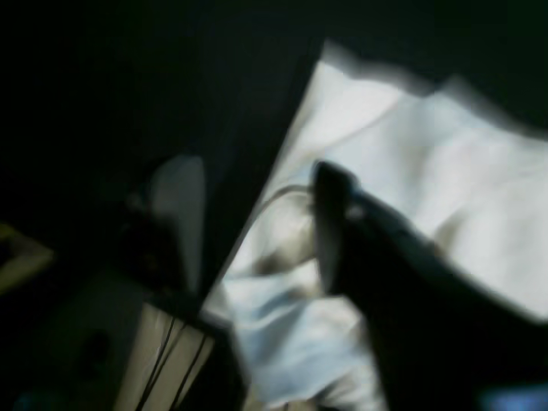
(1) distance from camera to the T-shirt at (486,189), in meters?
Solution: It's about 0.22 meters away.
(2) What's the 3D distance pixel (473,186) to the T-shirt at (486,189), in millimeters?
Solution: roughly 9 millimeters
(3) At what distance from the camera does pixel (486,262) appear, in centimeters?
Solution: It's about 22 centimeters away.
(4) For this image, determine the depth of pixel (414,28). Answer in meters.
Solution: 0.22 meters, roughly.
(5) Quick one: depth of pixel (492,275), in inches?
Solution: About 9 inches from the camera.
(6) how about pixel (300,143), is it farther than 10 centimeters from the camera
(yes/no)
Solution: Yes
